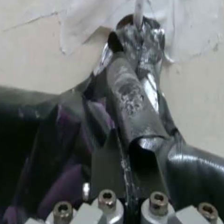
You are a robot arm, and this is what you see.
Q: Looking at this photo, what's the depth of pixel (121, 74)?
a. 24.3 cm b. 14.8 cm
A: b. 14.8 cm
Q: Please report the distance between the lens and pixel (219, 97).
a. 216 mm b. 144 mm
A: a. 216 mm
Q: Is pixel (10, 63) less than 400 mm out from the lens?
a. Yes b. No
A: a. Yes
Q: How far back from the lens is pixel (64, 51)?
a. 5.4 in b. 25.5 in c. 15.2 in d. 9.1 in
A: d. 9.1 in
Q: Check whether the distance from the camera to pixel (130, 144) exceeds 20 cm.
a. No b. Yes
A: a. No
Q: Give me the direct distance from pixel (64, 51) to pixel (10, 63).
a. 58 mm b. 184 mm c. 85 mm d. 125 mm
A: a. 58 mm
